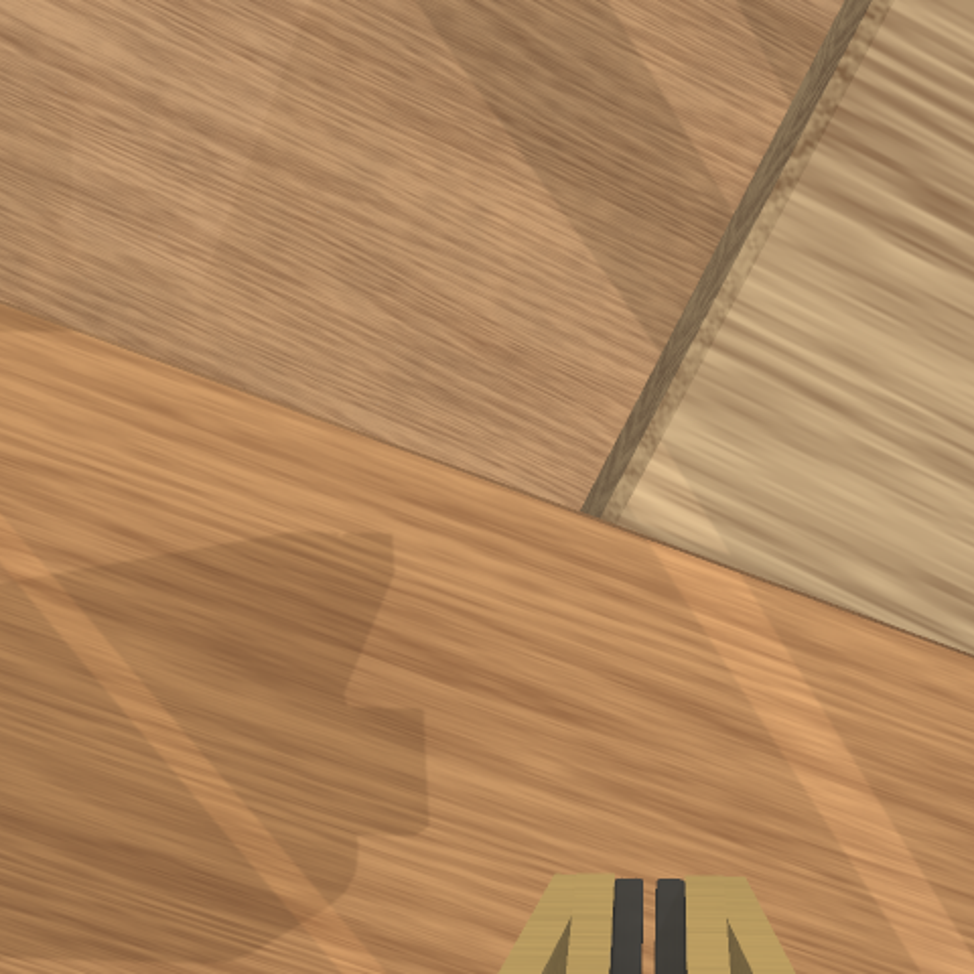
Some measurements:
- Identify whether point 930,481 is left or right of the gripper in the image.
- Right
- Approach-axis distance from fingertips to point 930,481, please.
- ~10.2 cm
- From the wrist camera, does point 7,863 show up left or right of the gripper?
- Left
